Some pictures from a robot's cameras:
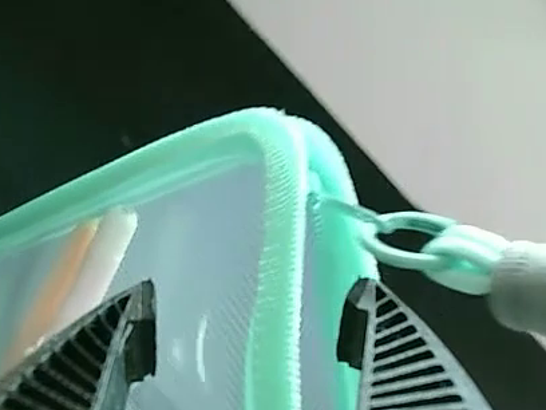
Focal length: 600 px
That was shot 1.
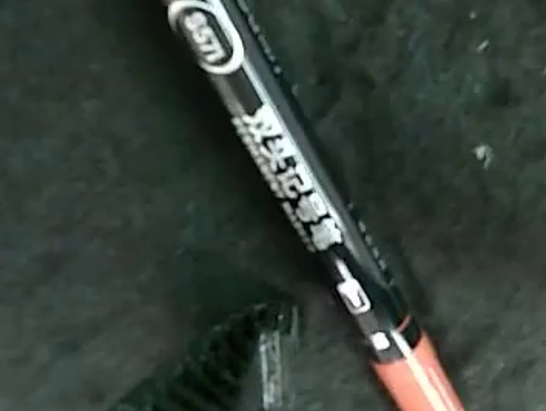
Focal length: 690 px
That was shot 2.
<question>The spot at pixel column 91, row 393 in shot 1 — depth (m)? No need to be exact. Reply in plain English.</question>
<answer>The camera's distance to the spot at pixel column 91, row 393 in shot 1 comes out to 0.10 m.</answer>
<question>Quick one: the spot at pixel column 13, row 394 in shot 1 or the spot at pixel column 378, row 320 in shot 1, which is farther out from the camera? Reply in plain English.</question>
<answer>Of the spot at pixel column 378, row 320 in shot 1 and the spot at pixel column 13, row 394 in shot 1, the one farther from the camera is the spot at pixel column 378, row 320 in shot 1.</answer>
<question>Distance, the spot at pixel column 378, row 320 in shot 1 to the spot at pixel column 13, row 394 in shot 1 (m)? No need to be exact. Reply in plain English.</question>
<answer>The actual distance between the spot at pixel column 378, row 320 in shot 1 and the spot at pixel column 13, row 394 in shot 1 is close to 0.07 m.</answer>
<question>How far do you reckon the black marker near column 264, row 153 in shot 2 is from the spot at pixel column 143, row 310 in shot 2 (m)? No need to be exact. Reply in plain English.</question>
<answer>Measured point to point, the black marker near column 264, row 153 in shot 2 and the spot at pixel column 143, row 310 in shot 2 are 0.04 m apart.</answer>
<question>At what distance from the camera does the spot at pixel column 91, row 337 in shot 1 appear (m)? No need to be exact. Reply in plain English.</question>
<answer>The spot at pixel column 91, row 337 in shot 1 is at a depth of 0.11 m.</answer>
